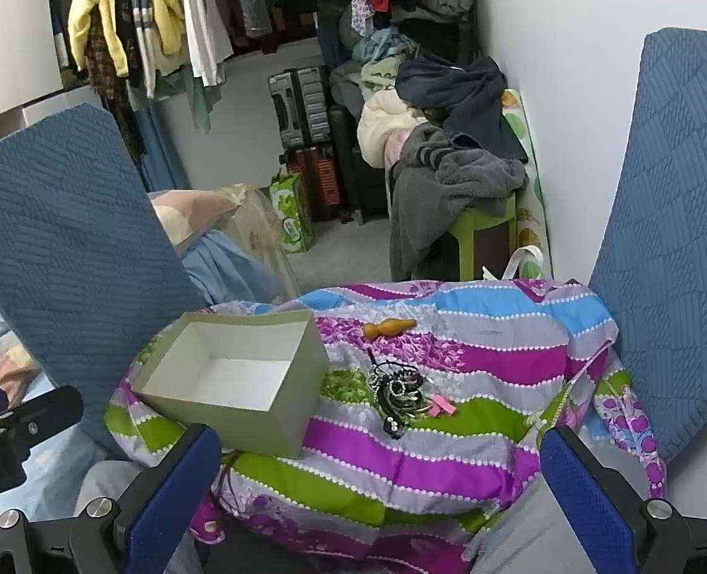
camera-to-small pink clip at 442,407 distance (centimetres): 48.1
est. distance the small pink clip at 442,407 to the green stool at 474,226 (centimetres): 58.6
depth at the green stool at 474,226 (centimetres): 93.5
